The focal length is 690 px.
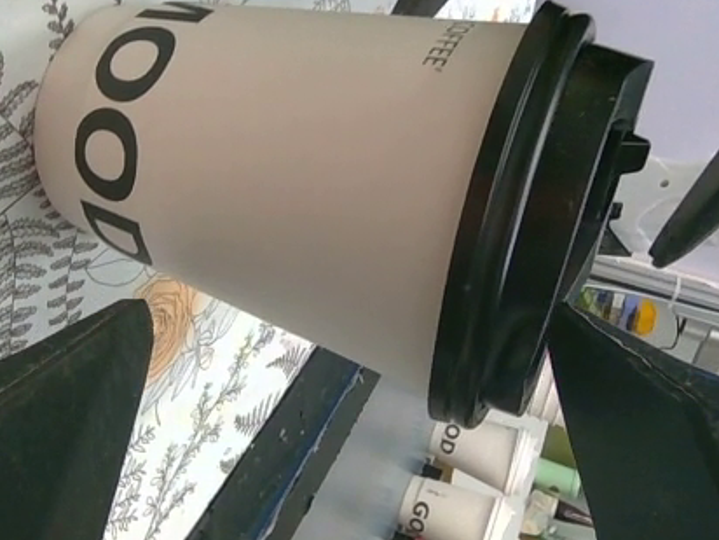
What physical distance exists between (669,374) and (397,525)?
0.790 meters

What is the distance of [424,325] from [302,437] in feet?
1.009

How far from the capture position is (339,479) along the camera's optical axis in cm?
50.6

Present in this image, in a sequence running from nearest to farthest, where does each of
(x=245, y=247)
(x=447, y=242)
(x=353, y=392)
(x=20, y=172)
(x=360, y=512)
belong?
(x=447, y=242), (x=245, y=247), (x=20, y=172), (x=353, y=392), (x=360, y=512)

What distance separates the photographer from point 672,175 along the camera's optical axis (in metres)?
0.501

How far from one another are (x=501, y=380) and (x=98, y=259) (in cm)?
11.9

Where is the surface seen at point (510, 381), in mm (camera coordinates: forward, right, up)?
(121, 26, -19)

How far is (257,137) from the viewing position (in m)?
0.125

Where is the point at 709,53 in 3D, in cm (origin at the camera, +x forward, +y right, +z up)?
(73.7, 38.5, 23.8)

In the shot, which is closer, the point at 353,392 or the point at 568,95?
the point at 568,95

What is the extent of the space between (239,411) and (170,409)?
2.40 inches

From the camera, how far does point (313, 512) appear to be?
1.531 feet

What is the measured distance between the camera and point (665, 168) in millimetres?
506

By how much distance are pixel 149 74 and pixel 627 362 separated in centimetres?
10.6

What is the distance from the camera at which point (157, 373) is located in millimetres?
232

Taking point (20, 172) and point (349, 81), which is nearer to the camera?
point (349, 81)

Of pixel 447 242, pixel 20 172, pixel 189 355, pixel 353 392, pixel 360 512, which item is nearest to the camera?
pixel 447 242

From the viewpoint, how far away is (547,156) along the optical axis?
4.31 inches

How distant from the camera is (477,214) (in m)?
0.106

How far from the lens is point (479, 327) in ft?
0.365

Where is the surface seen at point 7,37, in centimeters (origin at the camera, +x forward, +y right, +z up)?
(13.9, -7.3, 4.8)

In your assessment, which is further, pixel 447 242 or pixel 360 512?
pixel 360 512

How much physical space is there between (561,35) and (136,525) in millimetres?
219
